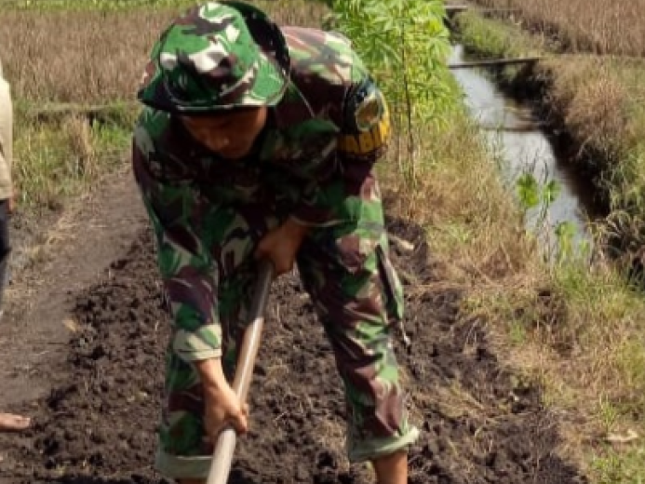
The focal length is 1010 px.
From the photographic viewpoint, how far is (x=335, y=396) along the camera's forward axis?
3.66 meters

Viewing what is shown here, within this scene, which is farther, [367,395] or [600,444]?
[600,444]

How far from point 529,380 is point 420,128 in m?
3.62

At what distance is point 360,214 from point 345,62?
0.39 metres

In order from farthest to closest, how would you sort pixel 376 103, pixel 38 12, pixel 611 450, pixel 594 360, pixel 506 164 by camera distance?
pixel 38 12, pixel 506 164, pixel 594 360, pixel 611 450, pixel 376 103

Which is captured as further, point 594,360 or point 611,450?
point 594,360

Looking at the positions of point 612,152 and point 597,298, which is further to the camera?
point 612,152

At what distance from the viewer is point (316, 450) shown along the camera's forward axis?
10.6 feet

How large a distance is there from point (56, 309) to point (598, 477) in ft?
8.81

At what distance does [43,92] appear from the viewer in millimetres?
9384

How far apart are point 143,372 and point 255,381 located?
437 millimetres

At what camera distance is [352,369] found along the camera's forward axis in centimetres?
249

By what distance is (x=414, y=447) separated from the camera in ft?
10.5

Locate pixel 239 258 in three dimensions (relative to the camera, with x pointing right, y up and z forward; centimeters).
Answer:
(-21, -4, 251)

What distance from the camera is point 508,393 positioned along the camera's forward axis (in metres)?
3.63

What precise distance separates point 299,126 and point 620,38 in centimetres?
1046

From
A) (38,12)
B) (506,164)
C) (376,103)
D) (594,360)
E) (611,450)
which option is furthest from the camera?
(38,12)

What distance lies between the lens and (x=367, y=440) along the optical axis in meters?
2.50

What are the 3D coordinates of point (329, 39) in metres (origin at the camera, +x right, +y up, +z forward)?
(0.01, 0.46, 2.32)

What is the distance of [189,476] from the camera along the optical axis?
2596 mm

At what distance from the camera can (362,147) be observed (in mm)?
2354

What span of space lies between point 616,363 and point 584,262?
111cm

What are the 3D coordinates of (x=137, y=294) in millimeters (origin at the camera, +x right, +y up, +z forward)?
(-861, -244, 4668)
